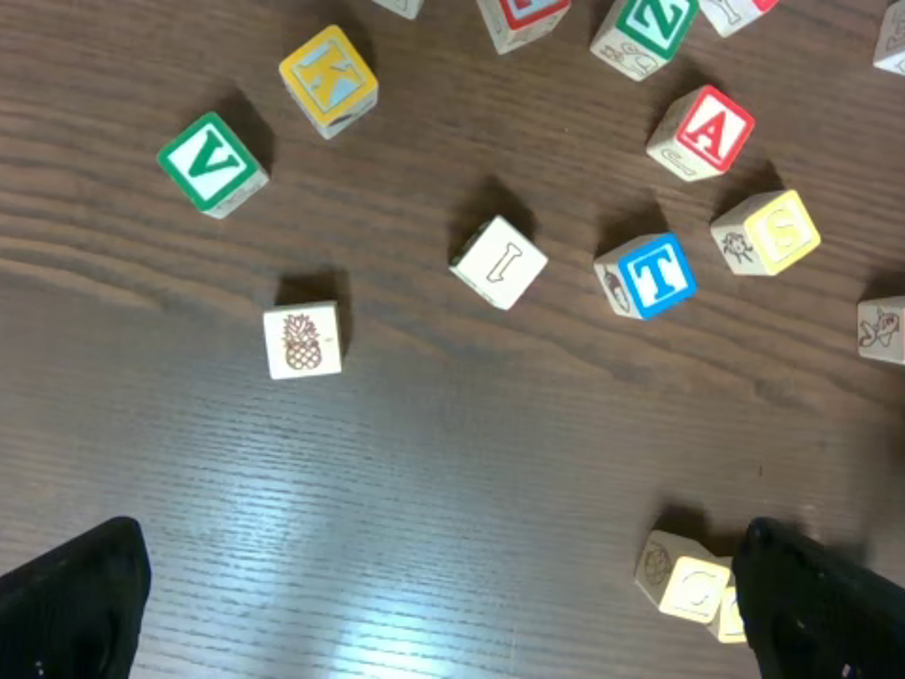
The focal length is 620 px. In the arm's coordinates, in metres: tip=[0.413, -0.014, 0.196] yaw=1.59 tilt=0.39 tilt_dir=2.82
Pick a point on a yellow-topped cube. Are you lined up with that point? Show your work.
Yellow-topped cube: at (329, 78)
Spot straight below the gripper: (375, 371)
Error right in the picture ≈ -0.021 m
Error up in the picture ≈ 0.125 m
Picture right, in the arm's axes = (cos(yaw), sin(yaw)) = (cos(1.59), sin(1.59)) = (-0.019, 1.000)
Picture up, in the arm's axes = (-sin(yaw), cos(yaw)) = (-1.000, -0.019)
Move = error right * picture right + error up * picture up = -0.021 * (-0.019, 1.000) + 0.125 * (-1.000, -0.019) = (-0.125, -0.023) m
New position = tip + move = (0.413, -0.014) + (-0.125, -0.023) = (0.288, -0.037) m
Length of the move = sqrt((-0.125)^2 + (-0.023)^2) = 0.127 m
Lined up (within 0.02 m)? 0.127 >= 0.02, so no
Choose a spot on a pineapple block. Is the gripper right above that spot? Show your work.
Pineapple block: at (304, 323)
Spot straight below the gripper: (375, 371)
Error right in the picture ≈ -0.032 m
Error up in the picture ≈ 0.025 m
Picture right, in the arm's axes = (cos(yaw), sin(yaw)) = (cos(1.59), sin(1.59)) = (-0.019, 1.000)
Picture up, in the arm's axes = (-sin(yaw), cos(yaw)) = (-1.000, -0.019)
Move = error right * picture right + error up * picture up = -0.032 * (-0.019, 1.000) + 0.025 * (-1.000, -0.019) = (-0.024, -0.032) m
New position = tip + move = (0.413, -0.014) + (-0.024, -0.032) = (0.389, -0.046) m
Length of the move = sqrt((-0.024)^2 + (-0.032)^2) = 0.040 m
Lined up (within 0.02 m)? 0.040 >= 0.02, so no
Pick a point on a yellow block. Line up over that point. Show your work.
Yellow block: at (785, 236)
Spot straight below the gripper: (375, 371)
Error right in the picture ≈ 0.187 m
Error up in the picture ≈ 0.066 m
Picture right, in the arm's axes = (cos(yaw), sin(yaw)) = (cos(1.59), sin(1.59)) = (-0.019, 1.000)
Picture up, in the arm's axes = (-sin(yaw), cos(yaw)) = (-1.000, -0.019)
Move = error right * picture right + error up * picture up = 0.187 * (-0.019, 1.000) + 0.066 * (-1.000, -0.019) = (-0.070, 0.186) m
New position = tip + move = (0.413, -0.014) + (-0.070, 0.186) = (0.343, 0.172) m
Length of the move = sqrt((-0.070)^2 + 0.186^2) = 0.199 m
Lined up to begin with (within 0.02 m)? 0.199 >= 0.02, so no
